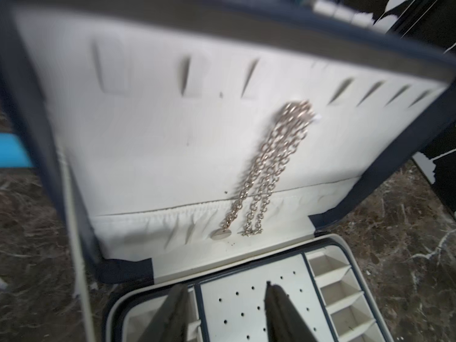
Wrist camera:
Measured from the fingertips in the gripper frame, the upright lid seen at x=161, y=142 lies 3.1 cm to the left, 5.8 cm up and 3.1 cm forward.
